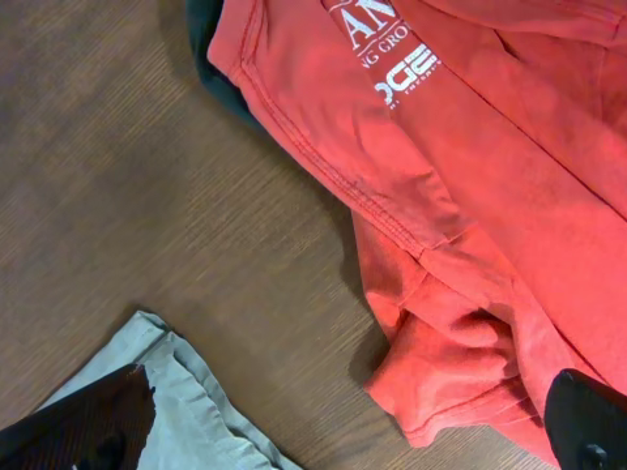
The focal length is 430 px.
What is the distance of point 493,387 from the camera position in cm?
26.4

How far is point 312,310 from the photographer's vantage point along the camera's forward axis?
30.1cm

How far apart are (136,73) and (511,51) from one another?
0.858 ft

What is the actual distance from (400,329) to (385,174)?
4.13 inches

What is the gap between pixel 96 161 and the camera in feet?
1.061

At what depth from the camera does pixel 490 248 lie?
243 millimetres

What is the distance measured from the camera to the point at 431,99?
247 mm

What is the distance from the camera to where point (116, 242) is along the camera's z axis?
320 millimetres

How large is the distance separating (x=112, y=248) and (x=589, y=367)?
333 millimetres

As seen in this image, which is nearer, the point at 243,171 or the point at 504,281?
the point at 504,281

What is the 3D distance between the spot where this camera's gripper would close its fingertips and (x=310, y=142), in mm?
177

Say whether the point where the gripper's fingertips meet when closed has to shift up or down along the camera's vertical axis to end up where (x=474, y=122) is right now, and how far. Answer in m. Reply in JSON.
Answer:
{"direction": "up", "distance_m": 0.101}

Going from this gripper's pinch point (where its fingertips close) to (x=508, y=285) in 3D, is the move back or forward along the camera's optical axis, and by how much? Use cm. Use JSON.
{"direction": "forward", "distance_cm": 14.6}

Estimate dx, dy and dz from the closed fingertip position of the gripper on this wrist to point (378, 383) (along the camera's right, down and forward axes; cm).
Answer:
(3.5, 6.3, 18.1)

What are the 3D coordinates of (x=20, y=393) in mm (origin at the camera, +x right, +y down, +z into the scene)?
(-215, 117, 329)

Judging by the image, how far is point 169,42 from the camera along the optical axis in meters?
0.317

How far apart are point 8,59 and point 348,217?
28.1 centimetres

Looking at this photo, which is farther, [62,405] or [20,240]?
[20,240]

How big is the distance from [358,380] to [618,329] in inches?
6.61

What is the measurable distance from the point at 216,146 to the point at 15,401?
23.9cm

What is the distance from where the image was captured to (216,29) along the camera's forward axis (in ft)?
0.868

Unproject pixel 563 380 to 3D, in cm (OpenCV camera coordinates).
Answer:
(5.3, 3.1, 8.5)

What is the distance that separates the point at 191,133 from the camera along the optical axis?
1.030ft

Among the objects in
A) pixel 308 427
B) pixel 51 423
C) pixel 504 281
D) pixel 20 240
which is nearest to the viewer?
pixel 51 423

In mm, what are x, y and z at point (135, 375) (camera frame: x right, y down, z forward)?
(-37, 29, 92)

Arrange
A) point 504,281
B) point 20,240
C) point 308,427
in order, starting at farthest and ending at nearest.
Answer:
point 20,240 → point 308,427 → point 504,281

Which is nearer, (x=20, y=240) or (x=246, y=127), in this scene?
(x=246, y=127)
